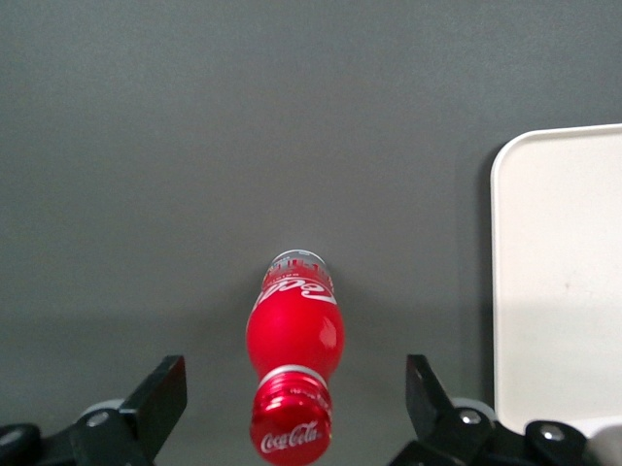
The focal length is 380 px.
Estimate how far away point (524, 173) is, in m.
0.299
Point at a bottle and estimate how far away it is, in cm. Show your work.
Location: (294, 329)
Edge pixels: (250, 357), (339, 357)
Size in pixels = 339 − 250 = 89 px
True size ≈ 3.9 cm
Distance from the camera = focal length × true size ÷ size in pixels = 380 × 3.9 ÷ 89 = 16.7 cm
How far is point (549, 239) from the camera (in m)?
0.308
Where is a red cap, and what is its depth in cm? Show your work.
Location: (290, 424)
Edge pixels: (252, 418), (330, 418)
Size in pixels = 330 − 252 = 78 px
True size ≈ 2.6 cm
Distance from the camera = focal length × true size ÷ size in pixels = 380 × 2.6 ÷ 78 = 12.7 cm
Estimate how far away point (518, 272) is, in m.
0.310
